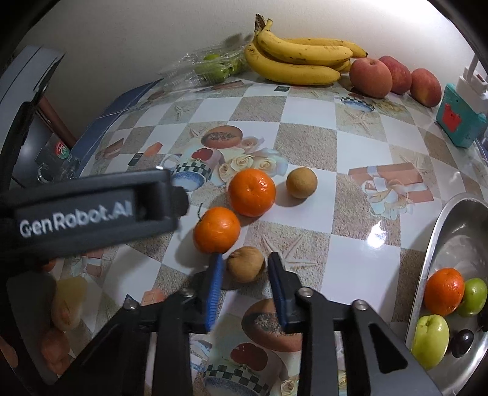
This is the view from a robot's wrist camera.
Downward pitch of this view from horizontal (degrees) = 57
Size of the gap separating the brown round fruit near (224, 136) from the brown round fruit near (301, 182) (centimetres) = 8.3
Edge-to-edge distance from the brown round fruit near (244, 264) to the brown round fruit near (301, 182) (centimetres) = 5.2
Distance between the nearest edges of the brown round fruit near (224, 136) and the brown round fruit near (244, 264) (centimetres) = 12.3
